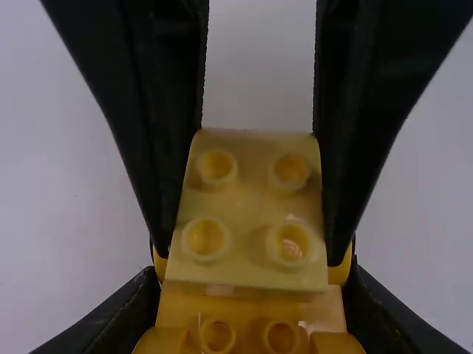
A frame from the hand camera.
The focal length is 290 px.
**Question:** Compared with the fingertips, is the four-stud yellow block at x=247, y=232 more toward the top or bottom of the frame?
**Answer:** Top.

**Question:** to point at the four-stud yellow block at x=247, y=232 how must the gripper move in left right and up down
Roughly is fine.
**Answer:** Right by 0 centimetres, up by 3 centimetres.

